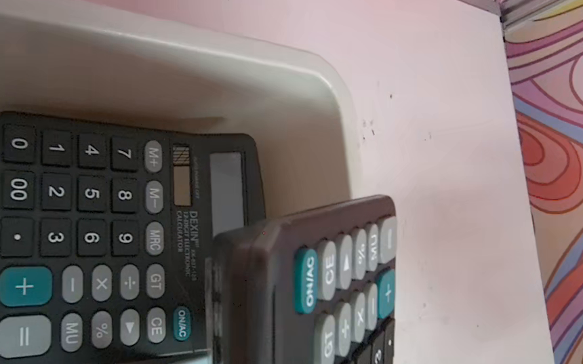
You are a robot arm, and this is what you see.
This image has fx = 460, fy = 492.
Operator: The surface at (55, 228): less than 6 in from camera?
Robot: Nope
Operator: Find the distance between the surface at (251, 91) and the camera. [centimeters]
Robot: 25.0
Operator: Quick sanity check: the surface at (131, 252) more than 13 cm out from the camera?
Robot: Yep
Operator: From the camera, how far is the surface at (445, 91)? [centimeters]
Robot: 59.6
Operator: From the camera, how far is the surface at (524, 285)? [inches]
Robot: 24.6
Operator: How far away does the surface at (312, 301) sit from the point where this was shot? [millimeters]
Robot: 102
